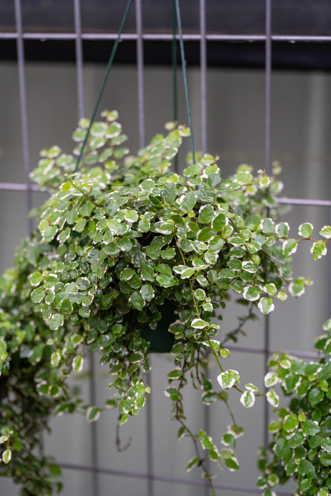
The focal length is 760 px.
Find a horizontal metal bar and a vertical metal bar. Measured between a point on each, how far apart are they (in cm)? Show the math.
Horizontal metal bar: pixel (273, 351), depth ≈ 114.7 cm
Vertical metal bar: pixel (80, 115), depth ≈ 112.9 cm
Gap in the image plane ≈ 45.4 cm
Depth gap = 114.7 − 112.9 = 1.8 cm
Total distance = √(gap in the image plane² + depth gap²) = √(45.4² + 1.8²) = 45.4 cm
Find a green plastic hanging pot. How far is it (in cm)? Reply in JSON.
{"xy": [161, 330], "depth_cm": 94.7}
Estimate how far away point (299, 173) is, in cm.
135.2
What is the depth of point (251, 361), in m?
1.427
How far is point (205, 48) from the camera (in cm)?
110.5
